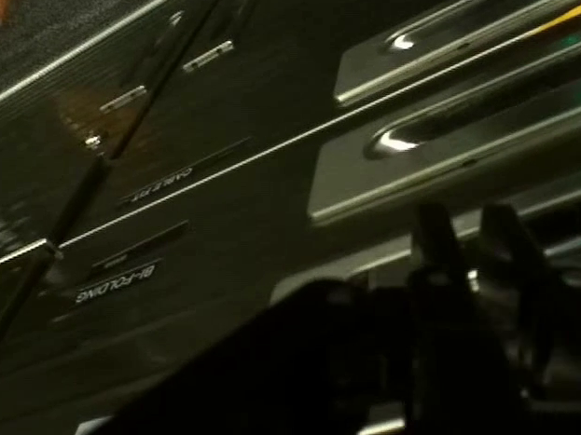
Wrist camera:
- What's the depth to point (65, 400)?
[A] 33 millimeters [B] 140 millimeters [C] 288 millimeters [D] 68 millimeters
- [C] 288 millimeters
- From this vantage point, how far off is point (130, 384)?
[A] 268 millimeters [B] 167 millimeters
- [A] 268 millimeters
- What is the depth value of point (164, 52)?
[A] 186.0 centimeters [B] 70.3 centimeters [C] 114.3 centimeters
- [B] 70.3 centimeters
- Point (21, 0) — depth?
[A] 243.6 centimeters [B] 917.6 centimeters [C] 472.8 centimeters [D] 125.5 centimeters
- [D] 125.5 centimeters
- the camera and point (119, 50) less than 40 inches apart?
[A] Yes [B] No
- [A] Yes
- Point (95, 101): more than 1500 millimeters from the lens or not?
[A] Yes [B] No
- [B] No
